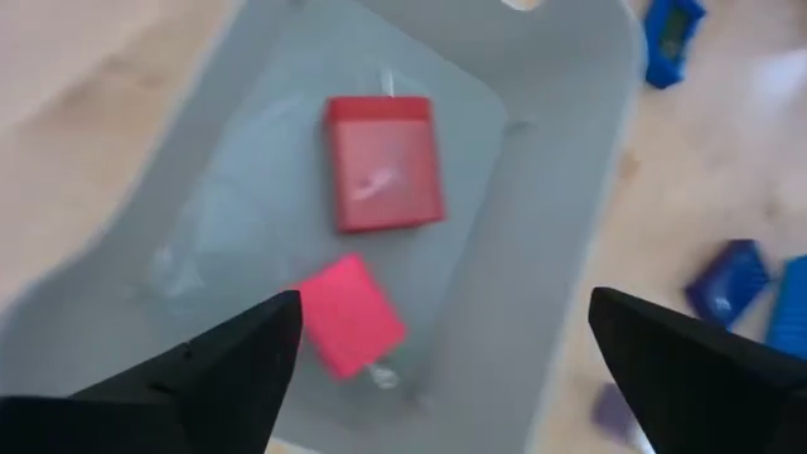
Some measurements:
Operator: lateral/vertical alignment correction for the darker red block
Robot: Left: 1 inch, up: 1 inch.
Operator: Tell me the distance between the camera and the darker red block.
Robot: 7 inches.
